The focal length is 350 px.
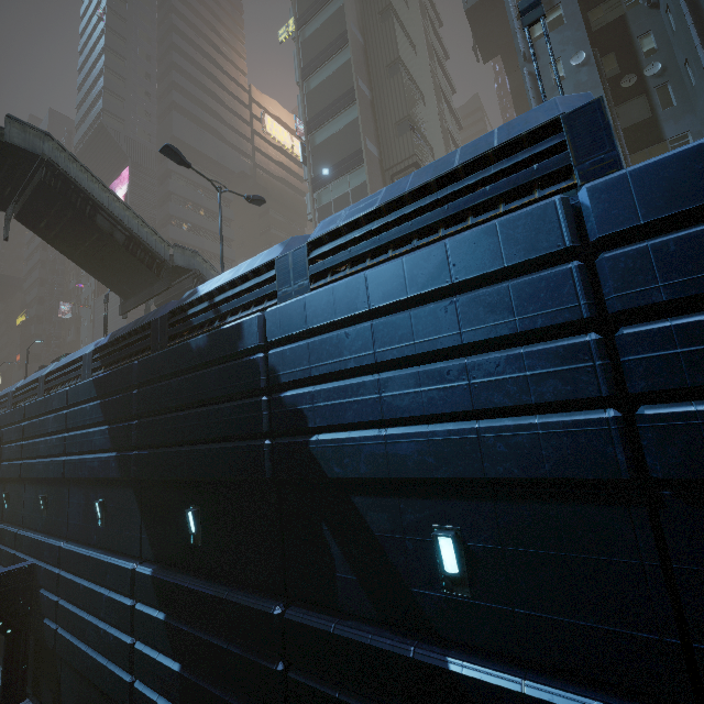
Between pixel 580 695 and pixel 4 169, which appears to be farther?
pixel 4 169

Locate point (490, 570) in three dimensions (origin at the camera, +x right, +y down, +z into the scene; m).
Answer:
(1.90, 3.00, 4.83)

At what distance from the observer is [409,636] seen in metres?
5.48

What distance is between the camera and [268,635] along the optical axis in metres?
6.78

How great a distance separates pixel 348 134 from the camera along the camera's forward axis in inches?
1172

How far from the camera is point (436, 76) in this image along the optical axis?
135 ft

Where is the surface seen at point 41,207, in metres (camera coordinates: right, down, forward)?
(-14.00, -6.52, 15.86)

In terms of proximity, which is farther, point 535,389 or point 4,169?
point 4,169

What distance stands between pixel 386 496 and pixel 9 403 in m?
26.4

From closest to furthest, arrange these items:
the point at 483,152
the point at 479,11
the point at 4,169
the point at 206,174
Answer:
the point at 483,152
the point at 4,169
the point at 479,11
the point at 206,174

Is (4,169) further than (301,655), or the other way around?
(4,169)

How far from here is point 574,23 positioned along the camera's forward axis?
17.7 metres

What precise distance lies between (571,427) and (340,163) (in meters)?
30.6

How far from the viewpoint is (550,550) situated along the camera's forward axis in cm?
445

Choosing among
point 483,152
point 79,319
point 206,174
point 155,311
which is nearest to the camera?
point 483,152

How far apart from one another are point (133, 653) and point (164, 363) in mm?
8027

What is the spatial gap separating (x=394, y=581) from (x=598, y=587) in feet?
9.26

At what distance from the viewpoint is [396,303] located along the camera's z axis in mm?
5883

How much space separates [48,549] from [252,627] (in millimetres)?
12401

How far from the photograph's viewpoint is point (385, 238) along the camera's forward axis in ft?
21.8

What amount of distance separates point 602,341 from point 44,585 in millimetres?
20213

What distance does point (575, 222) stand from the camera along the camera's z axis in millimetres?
4824

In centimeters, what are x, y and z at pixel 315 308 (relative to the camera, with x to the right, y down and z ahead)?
(-72, -85, 691)
